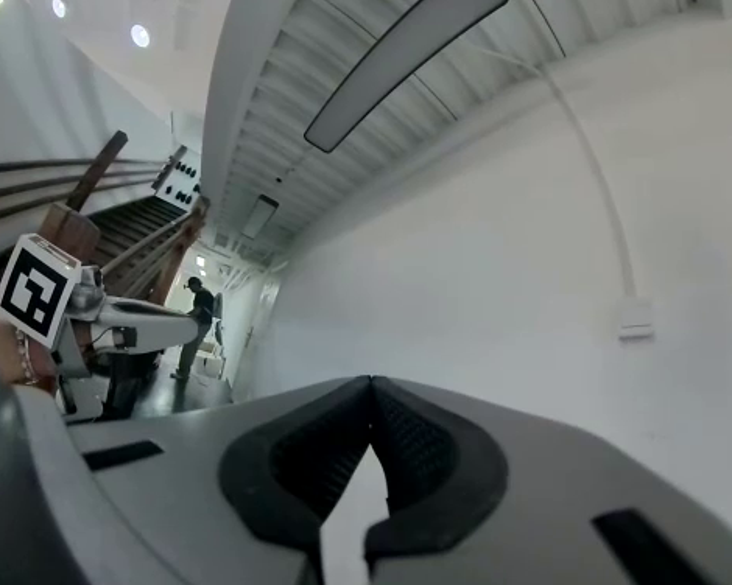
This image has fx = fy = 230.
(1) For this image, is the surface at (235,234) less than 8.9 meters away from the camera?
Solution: Yes
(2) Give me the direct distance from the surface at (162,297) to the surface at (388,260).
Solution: 2.37 meters
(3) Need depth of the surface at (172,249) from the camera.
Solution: 2.07 meters
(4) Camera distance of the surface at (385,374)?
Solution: 0.99 meters
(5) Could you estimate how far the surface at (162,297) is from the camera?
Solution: 2.04 meters
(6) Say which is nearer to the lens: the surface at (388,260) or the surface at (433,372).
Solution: The surface at (433,372)
